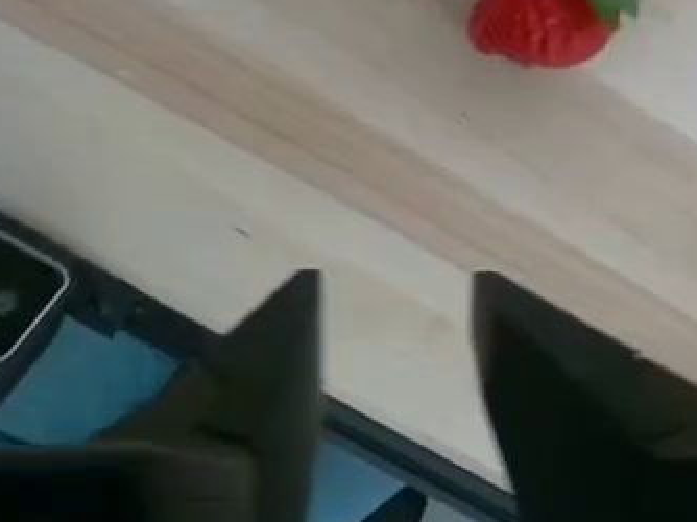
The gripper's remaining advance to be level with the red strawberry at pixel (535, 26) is 56 mm.
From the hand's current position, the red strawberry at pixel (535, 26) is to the right.
